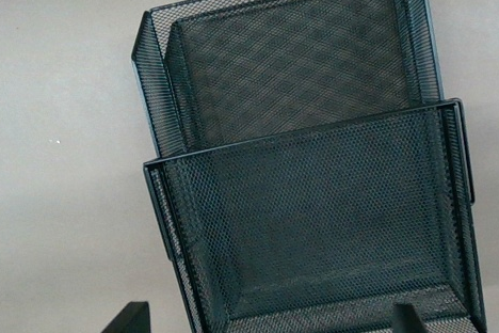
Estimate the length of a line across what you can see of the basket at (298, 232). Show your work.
Real size ≈ 25.0 cm
Edge pixels: (176, 271), (470, 217)
Size in pixels = √((470 − 176)² + (271 − 217)²) = 299 px
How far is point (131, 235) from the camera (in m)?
0.50
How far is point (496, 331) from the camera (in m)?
0.50
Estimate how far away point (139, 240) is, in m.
0.50
